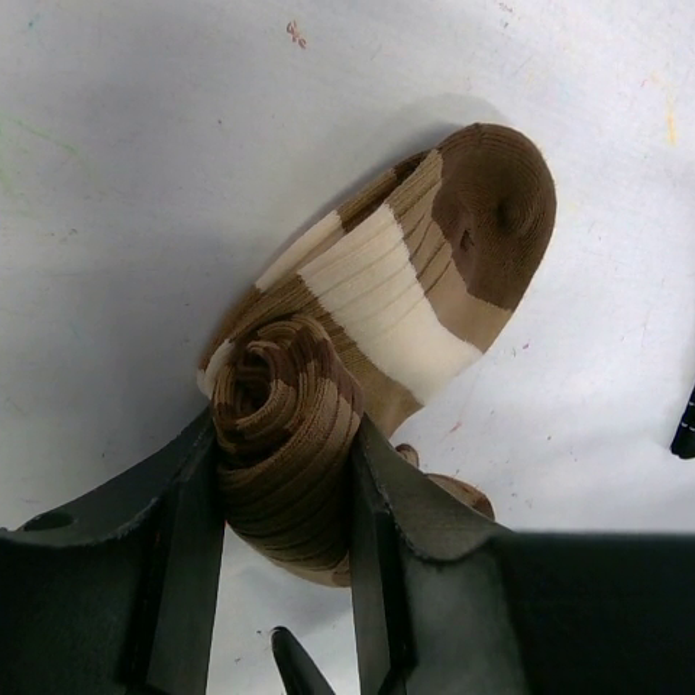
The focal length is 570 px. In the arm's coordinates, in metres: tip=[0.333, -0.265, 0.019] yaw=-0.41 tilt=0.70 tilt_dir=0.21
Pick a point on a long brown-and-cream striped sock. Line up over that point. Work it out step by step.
Long brown-and-cream striped sock: pixel (403, 285)
Where the gripper would land: (266, 397)
Error right in the image ≈ 0.030 m
Error up in the image ≈ 0.033 m
Image right, in the arm's axes = (cos(yaw), sin(yaw)) = (cos(-0.41), sin(-0.41)) = (0.917, -0.399)
Image up, in the arm's axes = (-sin(yaw), cos(yaw)) = (0.399, 0.917)
Move = error right × image right + error up × image up = 0.030 × (0.917, -0.399) + 0.033 × (0.399, 0.917) = (0.041, 0.018) m
New position = tip + move = (0.333, -0.265) + (0.041, 0.018) = (0.374, -0.247) m
Distance to move = √(0.041² + 0.018²) = 0.045 m
Lined up already (within 0.02 m)? 0.045 ≥ 0.02, so no
